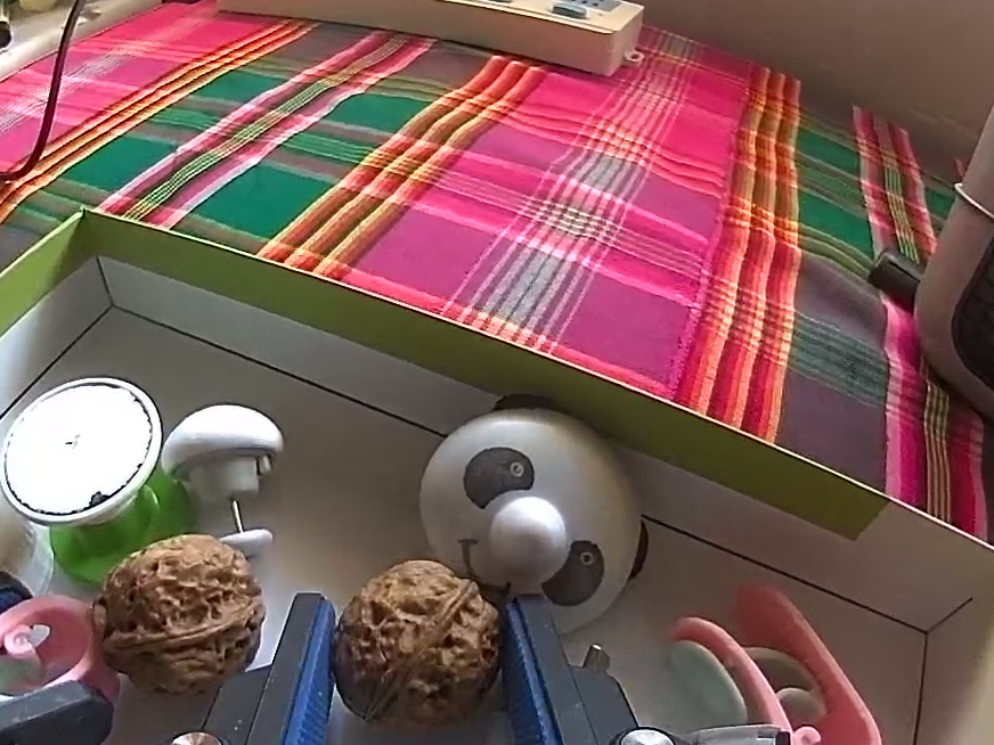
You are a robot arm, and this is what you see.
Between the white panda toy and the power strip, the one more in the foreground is the white panda toy.
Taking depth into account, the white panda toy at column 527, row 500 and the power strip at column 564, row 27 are 11.2 in apart.
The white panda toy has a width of 1.8 in.
